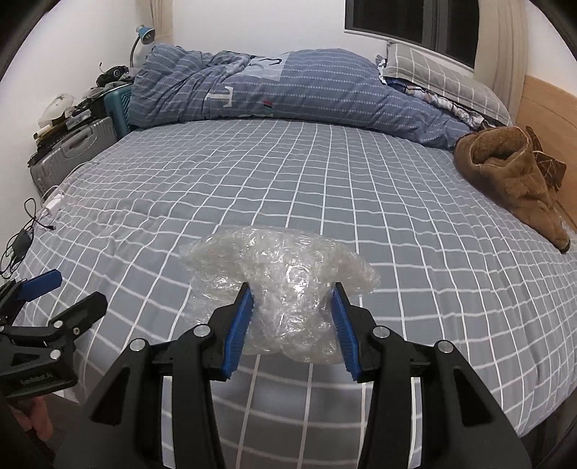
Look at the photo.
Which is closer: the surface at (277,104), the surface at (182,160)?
The surface at (182,160)
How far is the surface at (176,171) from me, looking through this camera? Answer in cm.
45.5 cm
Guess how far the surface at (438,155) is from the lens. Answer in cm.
62.9 cm
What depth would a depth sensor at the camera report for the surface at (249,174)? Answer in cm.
43.6 cm
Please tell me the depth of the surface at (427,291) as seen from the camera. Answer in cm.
23.7 cm
